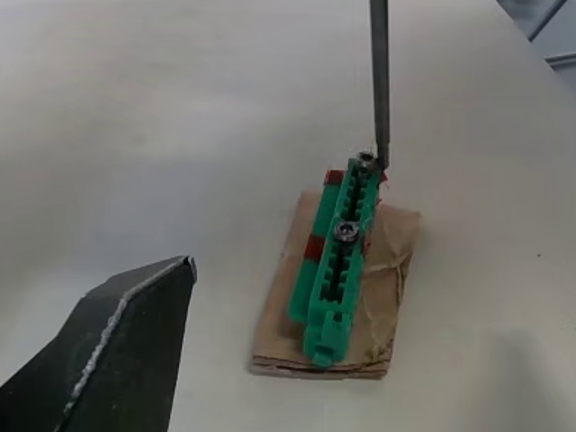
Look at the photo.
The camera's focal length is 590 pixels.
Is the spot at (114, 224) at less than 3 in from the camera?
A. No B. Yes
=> A
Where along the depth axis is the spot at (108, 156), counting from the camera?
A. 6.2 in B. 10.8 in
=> A
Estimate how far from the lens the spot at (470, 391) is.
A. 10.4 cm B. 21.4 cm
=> A
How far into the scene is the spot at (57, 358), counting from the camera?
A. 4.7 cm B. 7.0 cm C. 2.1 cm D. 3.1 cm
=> B
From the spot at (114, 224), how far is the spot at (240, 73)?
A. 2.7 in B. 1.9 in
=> A
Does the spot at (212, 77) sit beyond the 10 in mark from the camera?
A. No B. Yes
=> A
